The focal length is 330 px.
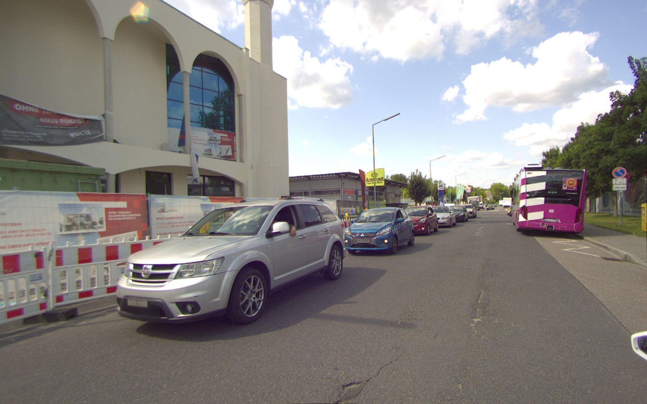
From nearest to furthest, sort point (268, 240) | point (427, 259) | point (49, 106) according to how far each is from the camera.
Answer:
point (268, 240) → point (427, 259) → point (49, 106)

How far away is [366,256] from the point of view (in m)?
9.72

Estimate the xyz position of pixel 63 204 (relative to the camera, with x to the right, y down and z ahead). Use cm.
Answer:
(-520, 1, 658)

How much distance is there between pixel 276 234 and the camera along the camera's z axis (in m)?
5.19

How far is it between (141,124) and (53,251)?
553 inches

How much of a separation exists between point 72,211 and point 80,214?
0.15 meters

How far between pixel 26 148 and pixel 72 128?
178 cm

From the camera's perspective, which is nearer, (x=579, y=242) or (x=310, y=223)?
(x=310, y=223)

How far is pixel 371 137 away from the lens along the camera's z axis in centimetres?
2830

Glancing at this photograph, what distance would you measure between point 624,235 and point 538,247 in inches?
224

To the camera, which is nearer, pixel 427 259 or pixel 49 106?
pixel 427 259

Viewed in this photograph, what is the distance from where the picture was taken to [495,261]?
8297 millimetres

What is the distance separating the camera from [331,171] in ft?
112

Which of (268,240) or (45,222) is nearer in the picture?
(268,240)

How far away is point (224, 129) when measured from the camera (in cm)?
2166

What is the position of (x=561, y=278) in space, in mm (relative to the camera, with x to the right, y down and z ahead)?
(4605, 1397, 6492)

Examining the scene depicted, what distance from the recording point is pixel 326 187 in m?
35.7

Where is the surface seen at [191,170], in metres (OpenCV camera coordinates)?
(-7.30, -1.77, 17.97)

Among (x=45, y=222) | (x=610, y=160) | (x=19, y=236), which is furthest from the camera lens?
(x=610, y=160)

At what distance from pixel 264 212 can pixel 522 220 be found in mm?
14917

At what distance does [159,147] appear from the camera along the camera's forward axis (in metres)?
18.5

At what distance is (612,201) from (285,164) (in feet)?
114

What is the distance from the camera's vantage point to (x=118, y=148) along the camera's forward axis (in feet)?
48.2
